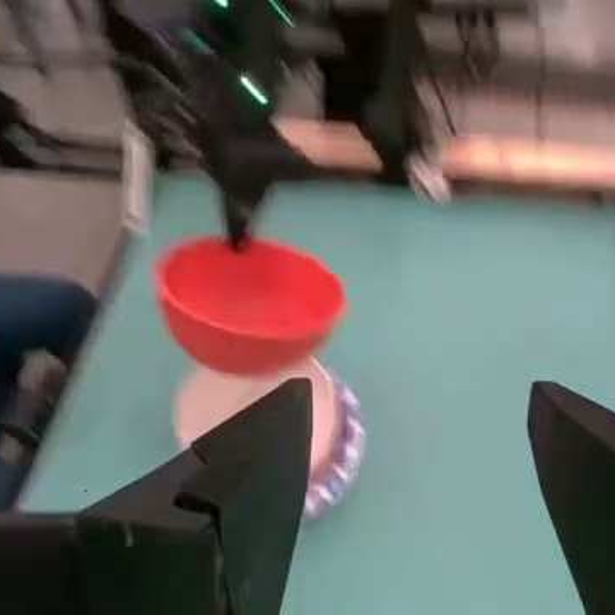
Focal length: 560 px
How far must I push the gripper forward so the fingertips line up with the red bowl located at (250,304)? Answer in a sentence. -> For the fingertips to be even with the red bowl located at (250,304), the arm must advance 34.8 cm.
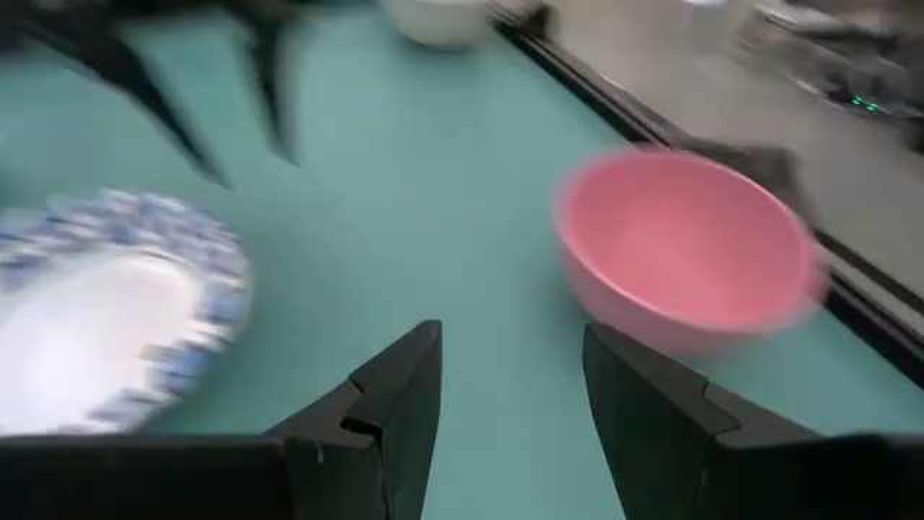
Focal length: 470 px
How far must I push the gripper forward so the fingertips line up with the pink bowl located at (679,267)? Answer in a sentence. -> For the fingertips to be even with the pink bowl located at (679,267), the arm must advance 21.9 cm.
